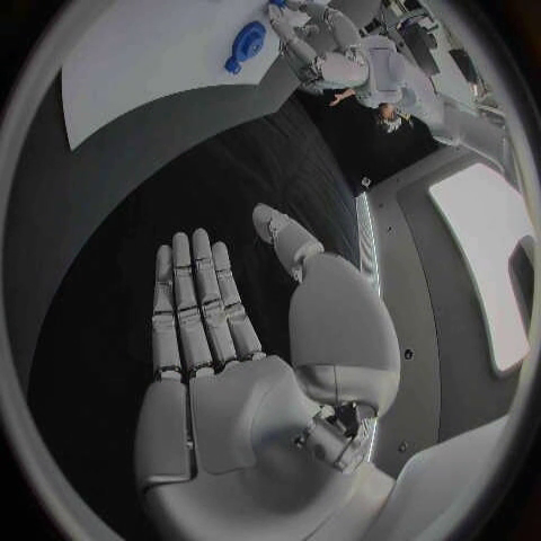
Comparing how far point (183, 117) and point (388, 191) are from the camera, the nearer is point (183, 117).
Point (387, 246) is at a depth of 1.73 m.
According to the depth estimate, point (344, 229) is 1.75 m from the camera.
